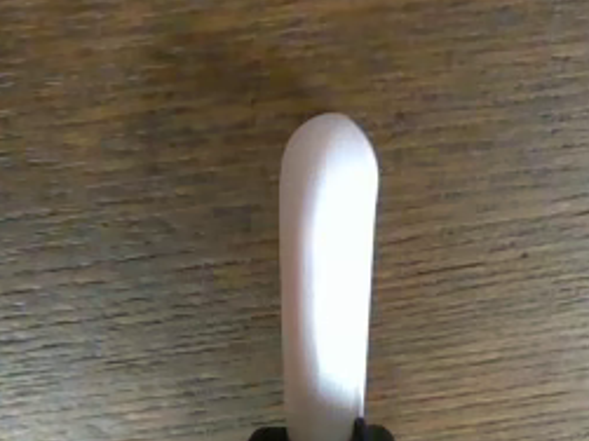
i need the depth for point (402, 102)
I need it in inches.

3.7 in

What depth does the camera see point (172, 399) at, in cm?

11.2 cm

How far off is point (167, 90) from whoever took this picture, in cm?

9.4 cm

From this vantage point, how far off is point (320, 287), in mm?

82 mm

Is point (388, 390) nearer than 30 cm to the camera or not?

Yes

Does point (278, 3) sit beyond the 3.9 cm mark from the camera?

Yes

